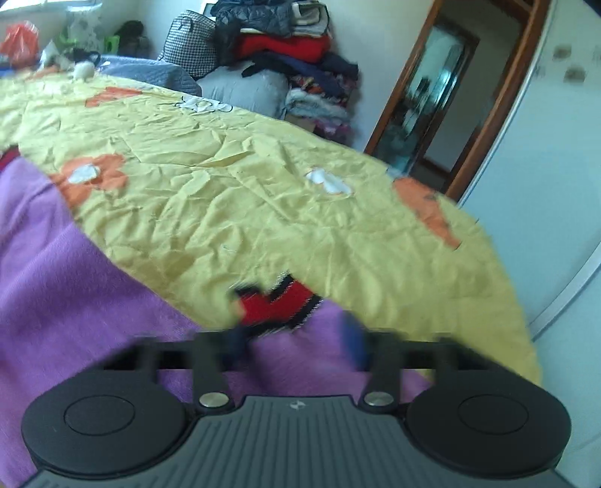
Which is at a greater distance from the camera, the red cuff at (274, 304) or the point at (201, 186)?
point at (201, 186)
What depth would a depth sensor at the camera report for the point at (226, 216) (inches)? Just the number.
8.6
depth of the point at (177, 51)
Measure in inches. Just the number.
50.9
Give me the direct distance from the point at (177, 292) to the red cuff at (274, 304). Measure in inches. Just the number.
2.3
